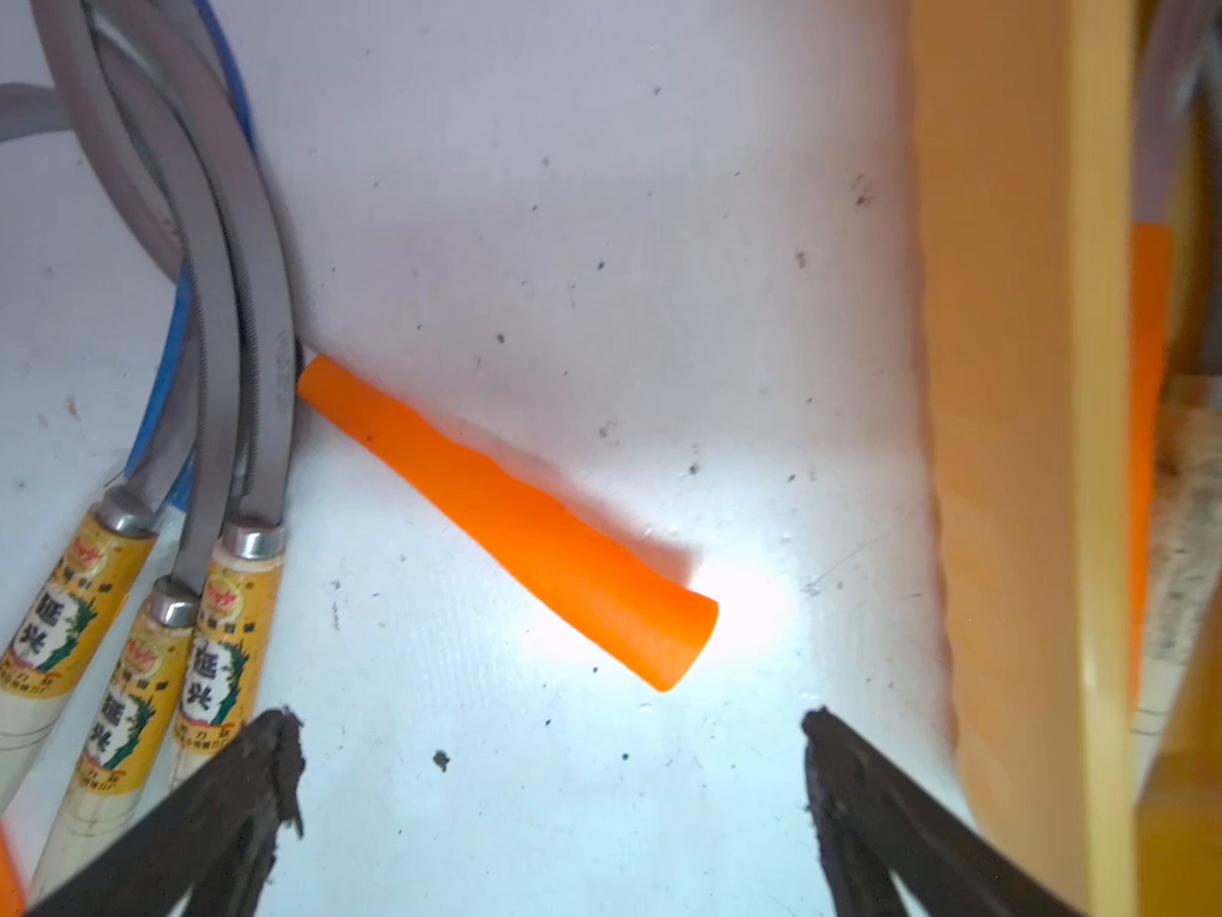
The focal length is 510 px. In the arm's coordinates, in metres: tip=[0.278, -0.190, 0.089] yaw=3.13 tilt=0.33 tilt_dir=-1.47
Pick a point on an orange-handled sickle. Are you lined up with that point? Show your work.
Orange-handled sickle: pixel (641, 616)
Where the gripper would land: (546, 597)
Error right in the image ~ 0.028 m
Error up in the image ~ -0.004 m
Image right, in the arm's axes = (cos(yaw), sin(yaw)) = (cos(3.13), sin(3.13)) = (-1.000, 0.012)
Image up, in the arm's axes = (-sin(yaw), cos(yaw)) = (-0.012, -1.000)
Move = error right * image right + error up * image up = 0.028 * (-1.000, 0.012) + (-0.004) * (-0.012, -1.000) = (-0.028, 0.004) m
Goal = tip + move = (0.278, -0.190) + (-0.028, 0.004) = (0.250, -0.186) m
Distance to move = sqrt((-0.028)**2 + 0.004**2) = 0.028 m
Lined up (within 0.02 m)? 0.028 >= 0.02, so no
